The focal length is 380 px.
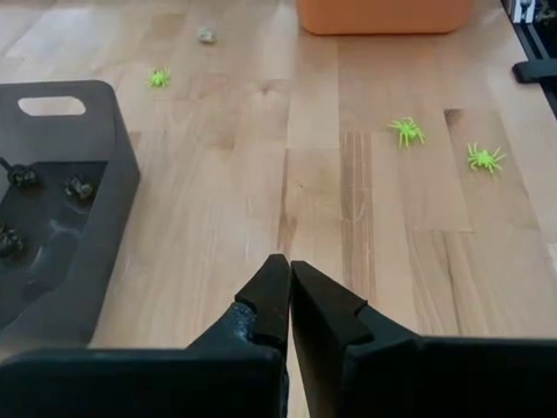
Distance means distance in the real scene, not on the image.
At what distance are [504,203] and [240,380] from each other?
12.42 inches

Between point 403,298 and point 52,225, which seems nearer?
point 403,298

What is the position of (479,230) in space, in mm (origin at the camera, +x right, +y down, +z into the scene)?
(146, 16, 285)

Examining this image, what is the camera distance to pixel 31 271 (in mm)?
273

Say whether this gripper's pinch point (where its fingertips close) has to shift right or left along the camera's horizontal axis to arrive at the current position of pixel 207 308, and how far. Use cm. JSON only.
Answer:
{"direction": "left", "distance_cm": 5.1}

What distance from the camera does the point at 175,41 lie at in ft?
1.458

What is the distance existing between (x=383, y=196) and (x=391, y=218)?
0.021 metres

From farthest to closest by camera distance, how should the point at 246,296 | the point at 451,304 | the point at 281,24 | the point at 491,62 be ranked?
1. the point at 281,24
2. the point at 491,62
3. the point at 451,304
4. the point at 246,296

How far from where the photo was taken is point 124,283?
0.876 feet

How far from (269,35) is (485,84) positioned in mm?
234

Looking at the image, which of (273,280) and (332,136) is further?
(332,136)

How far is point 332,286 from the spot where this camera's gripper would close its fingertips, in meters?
0.028

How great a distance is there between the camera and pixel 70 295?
209mm

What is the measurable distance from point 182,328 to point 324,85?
27.1cm

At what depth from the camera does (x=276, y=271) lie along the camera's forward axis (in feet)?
0.304

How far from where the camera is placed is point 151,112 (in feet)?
1.226

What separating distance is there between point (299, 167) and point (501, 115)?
0.190m

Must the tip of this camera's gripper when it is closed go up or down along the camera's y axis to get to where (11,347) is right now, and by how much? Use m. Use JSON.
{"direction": "down", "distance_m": 0.051}

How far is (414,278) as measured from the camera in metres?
0.265

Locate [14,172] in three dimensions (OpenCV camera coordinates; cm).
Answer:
(-23.2, -3.2, 31.1)

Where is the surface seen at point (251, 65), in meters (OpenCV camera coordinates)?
(-0.030, -0.156, 0.409)

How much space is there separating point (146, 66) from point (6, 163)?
0.604 ft

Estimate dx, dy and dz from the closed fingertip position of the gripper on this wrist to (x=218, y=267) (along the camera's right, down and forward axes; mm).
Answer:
(-45, 23, 164)

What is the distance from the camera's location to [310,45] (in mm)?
425

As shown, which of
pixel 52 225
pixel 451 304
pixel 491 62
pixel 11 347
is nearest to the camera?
pixel 11 347

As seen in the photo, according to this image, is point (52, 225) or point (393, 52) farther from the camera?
point (393, 52)

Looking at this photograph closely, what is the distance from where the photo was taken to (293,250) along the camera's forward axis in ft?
0.917
